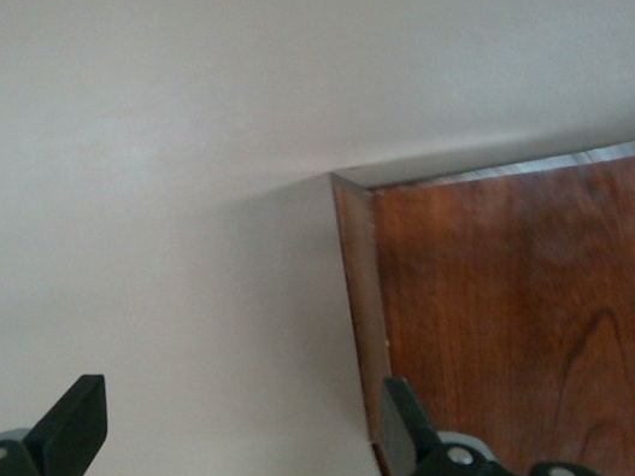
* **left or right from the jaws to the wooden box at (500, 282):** right
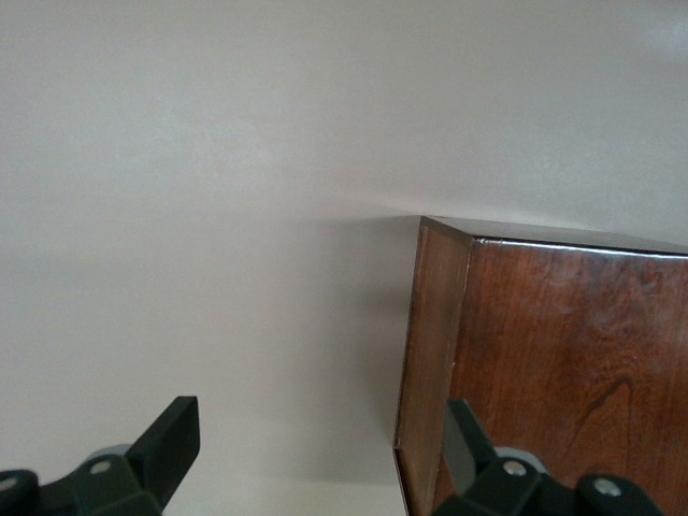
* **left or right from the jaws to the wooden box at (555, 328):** right
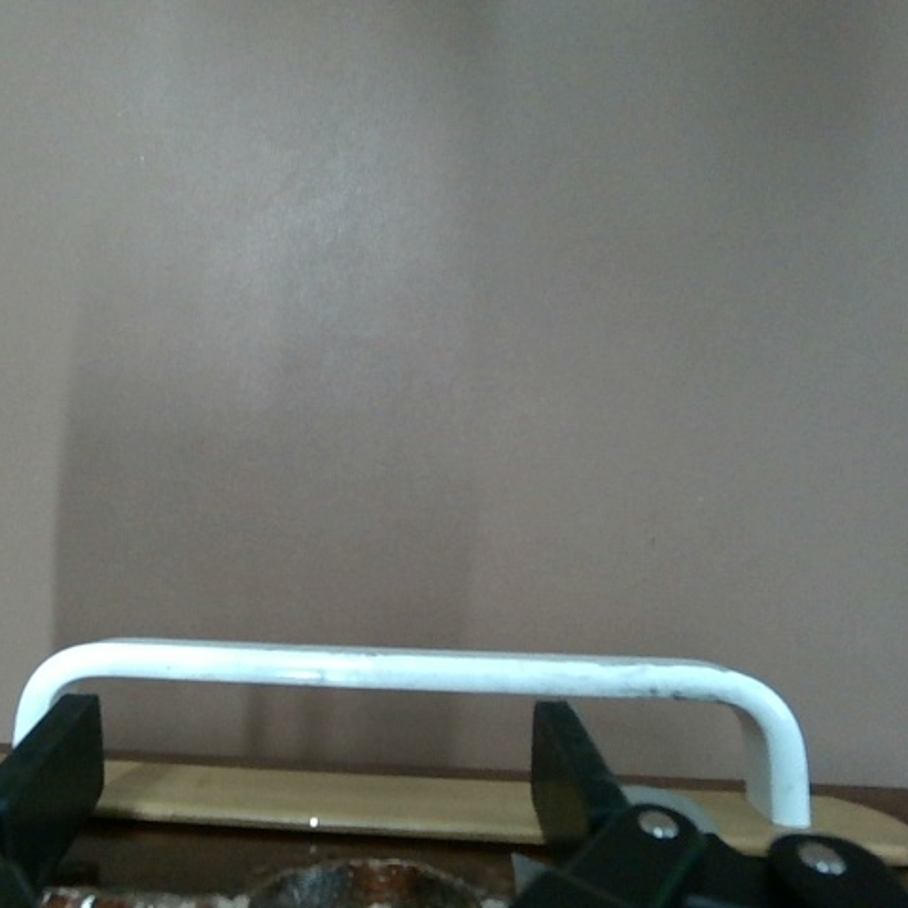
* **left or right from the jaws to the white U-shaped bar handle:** right
